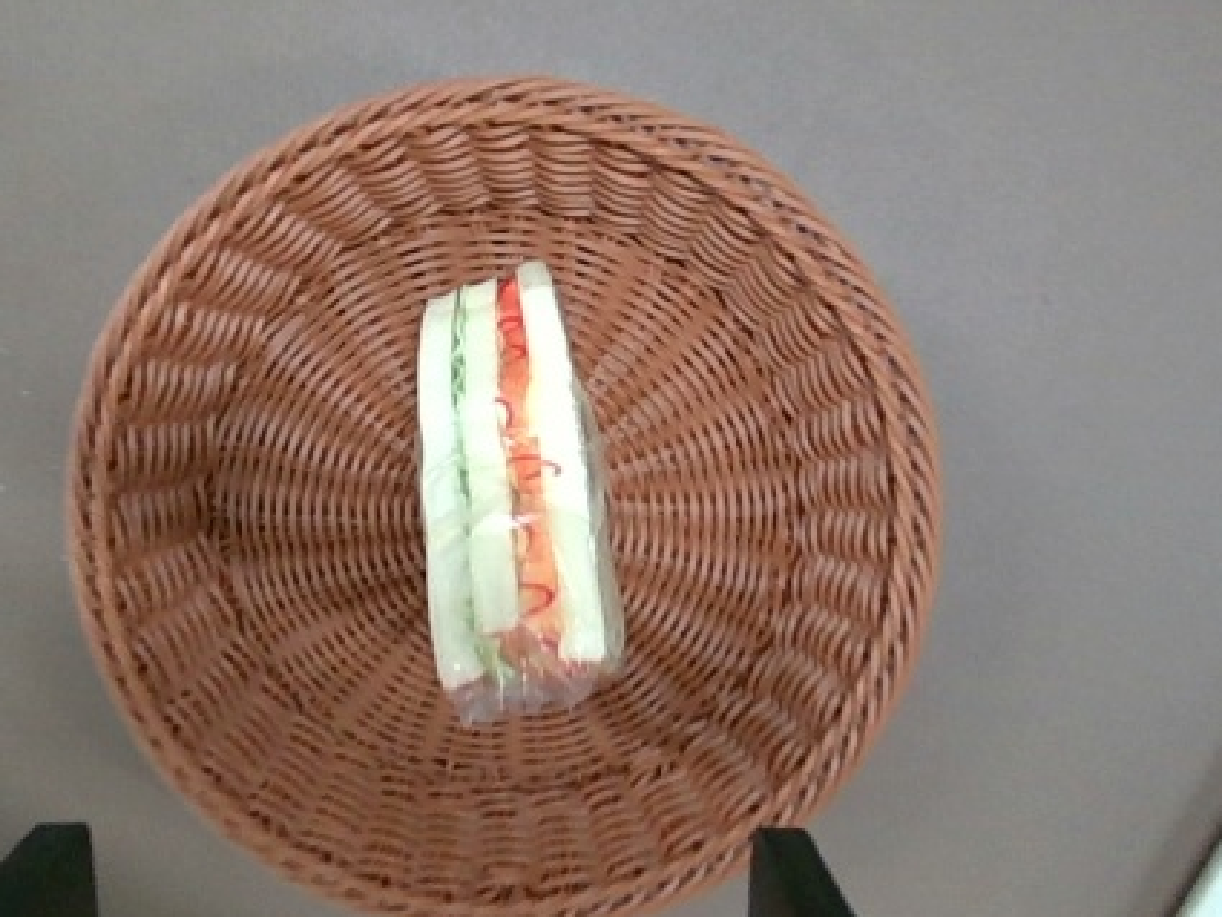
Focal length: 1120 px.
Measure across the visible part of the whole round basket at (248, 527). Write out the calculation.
Physical size ≈ 29.0 cm
Opposite edges: (70, 505), (938, 505)
Size in the image = 938 - 70 = 868 px
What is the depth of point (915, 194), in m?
0.409
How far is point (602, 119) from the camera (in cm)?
35.2
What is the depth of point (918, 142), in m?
0.407
